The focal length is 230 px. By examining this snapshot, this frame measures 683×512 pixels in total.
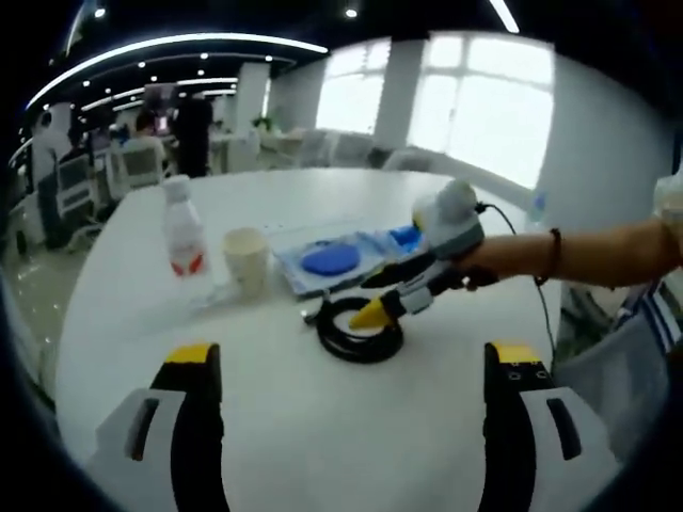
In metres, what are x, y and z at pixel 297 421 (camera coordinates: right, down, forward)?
(-0.051, 0.163, 0.166)

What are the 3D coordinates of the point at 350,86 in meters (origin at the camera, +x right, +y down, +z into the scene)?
(-0.009, -2.810, 3.168)

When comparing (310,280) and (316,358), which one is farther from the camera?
(310,280)

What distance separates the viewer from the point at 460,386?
21.8 centimetres

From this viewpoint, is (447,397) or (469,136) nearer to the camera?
(447,397)

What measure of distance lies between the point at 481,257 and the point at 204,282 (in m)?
0.348

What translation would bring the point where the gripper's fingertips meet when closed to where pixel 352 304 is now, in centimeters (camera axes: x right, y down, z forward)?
(0.5, 2.5, 18.8)

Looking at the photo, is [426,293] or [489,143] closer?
[426,293]

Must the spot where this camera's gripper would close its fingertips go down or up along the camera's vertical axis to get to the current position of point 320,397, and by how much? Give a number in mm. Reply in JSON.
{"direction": "down", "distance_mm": 100}

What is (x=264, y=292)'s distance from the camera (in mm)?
312

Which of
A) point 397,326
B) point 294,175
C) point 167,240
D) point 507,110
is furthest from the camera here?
point 507,110

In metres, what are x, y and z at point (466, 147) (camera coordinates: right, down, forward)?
(1.308, -1.159, 2.134)

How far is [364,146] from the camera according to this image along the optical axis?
2413 millimetres

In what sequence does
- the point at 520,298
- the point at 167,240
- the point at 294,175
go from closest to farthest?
the point at 167,240 < the point at 520,298 < the point at 294,175

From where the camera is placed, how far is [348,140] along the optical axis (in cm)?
230.5

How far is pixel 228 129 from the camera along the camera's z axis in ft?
15.001

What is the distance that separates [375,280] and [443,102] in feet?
9.246

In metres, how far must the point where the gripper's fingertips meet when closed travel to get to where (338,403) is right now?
0.125

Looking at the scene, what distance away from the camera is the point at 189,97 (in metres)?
1.452

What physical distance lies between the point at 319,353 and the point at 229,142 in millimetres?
2981

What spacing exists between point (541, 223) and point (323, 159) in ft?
7.476

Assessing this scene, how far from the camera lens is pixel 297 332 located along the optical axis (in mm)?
265

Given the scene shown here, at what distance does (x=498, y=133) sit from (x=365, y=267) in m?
2.427

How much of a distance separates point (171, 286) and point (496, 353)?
0.399 meters

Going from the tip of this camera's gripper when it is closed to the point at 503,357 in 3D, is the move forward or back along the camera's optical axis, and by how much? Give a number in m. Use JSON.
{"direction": "back", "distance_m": 0.049}

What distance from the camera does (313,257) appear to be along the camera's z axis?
39.1 centimetres

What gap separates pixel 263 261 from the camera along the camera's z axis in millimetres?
284
